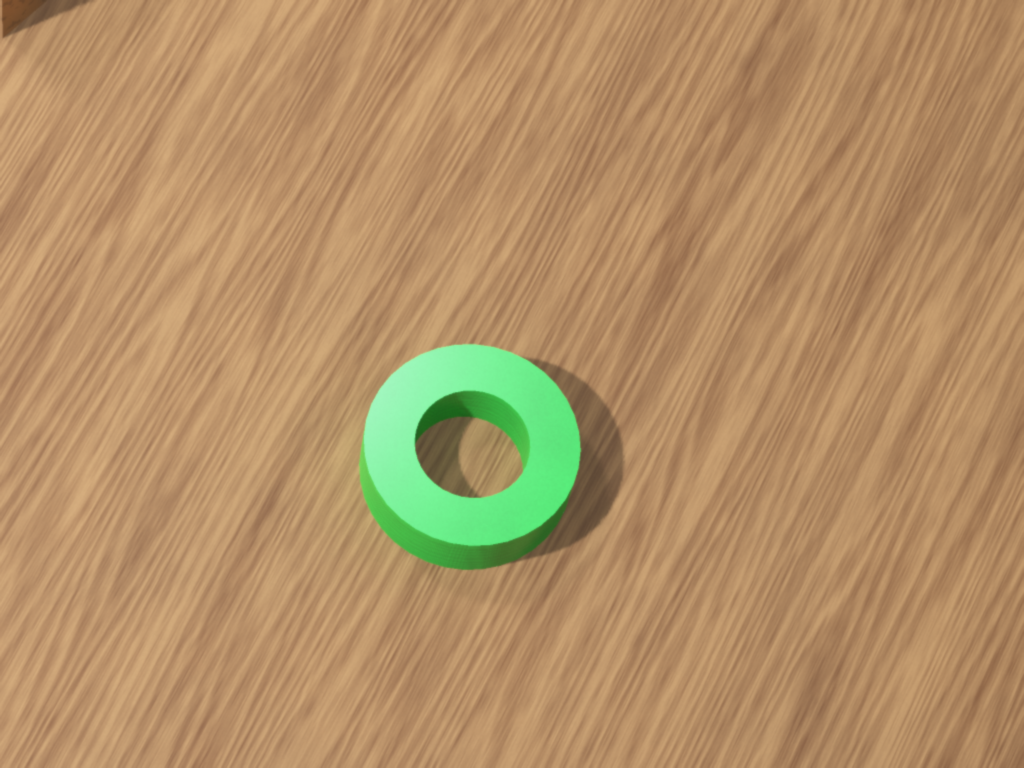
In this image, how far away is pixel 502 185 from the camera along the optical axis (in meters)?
1.189

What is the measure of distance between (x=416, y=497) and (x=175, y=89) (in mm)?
149

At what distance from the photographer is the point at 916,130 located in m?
1.210

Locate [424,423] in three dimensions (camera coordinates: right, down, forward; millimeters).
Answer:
(-24, 11, 1149)

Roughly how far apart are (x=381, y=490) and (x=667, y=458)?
86mm

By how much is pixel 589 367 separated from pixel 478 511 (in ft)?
0.213

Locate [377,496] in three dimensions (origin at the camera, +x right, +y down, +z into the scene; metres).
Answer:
(-0.037, 0.031, 1.131)

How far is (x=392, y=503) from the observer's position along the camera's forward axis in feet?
3.697

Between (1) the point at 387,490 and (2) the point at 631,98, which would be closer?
(1) the point at 387,490

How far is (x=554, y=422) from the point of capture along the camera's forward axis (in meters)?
1.141

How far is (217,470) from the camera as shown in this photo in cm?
114.6

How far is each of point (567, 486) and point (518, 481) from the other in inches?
0.53

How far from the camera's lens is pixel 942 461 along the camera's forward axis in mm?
1169

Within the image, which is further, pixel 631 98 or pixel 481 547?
pixel 631 98

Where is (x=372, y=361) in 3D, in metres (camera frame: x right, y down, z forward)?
(-0.039, -0.006, 1.163)

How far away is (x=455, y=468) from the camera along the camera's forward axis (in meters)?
1.153

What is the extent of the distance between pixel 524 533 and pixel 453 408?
47mm

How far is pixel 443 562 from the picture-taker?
1.138 metres

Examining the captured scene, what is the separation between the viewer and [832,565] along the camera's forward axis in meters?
1.154

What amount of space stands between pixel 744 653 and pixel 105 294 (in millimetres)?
206
